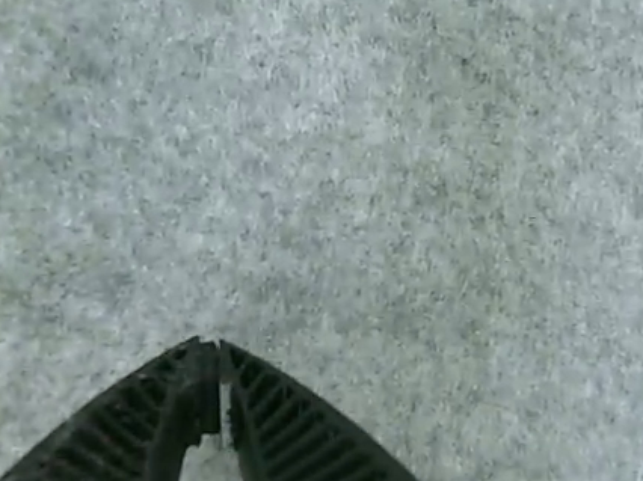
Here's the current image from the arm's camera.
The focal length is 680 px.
Please report the distance between the lens and point (589,67). In millimeters, please.
Its depth is about 194 mm.
Tell which is farther away: point (507,94) or point (82,217).
point (507,94)
Find the distance between point (452,389) and the camera. In millimeters, please.
It's about 174 mm away.
What distance is point (382,374) from the camera at, in millimeters?
Roughly 167 mm.
So how far is point (147,238) from point (507,94), in millimeters?
Close to 101 mm.
